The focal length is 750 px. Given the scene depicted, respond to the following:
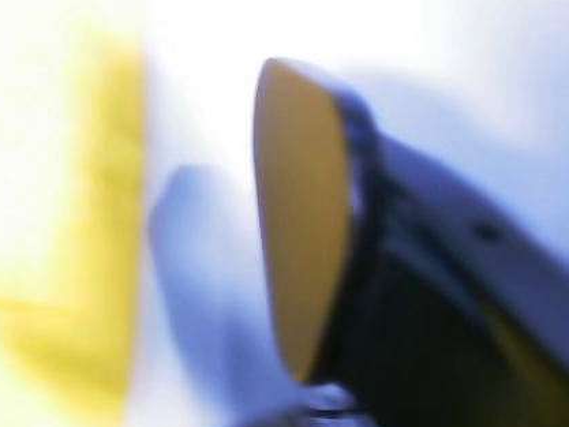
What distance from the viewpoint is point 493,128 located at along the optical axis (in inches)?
6.39

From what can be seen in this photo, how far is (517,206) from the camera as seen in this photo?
16.3 centimetres

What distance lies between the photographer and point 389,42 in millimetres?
165

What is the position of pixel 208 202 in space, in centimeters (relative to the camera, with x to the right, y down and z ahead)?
(-1.8, -0.3, 17.7)

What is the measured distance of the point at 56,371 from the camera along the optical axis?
19.1cm

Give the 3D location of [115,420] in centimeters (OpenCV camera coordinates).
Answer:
(-4.3, 5.3, 18.8)

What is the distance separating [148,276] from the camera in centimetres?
18.2

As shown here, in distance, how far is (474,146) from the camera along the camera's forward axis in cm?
16.3

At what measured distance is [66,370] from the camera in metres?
0.190

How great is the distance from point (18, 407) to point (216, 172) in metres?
0.085

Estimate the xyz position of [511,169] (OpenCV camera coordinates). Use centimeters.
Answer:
(4.2, -0.9, 16.2)

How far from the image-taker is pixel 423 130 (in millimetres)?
165

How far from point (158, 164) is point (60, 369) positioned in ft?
0.200

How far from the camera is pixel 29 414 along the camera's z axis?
194mm
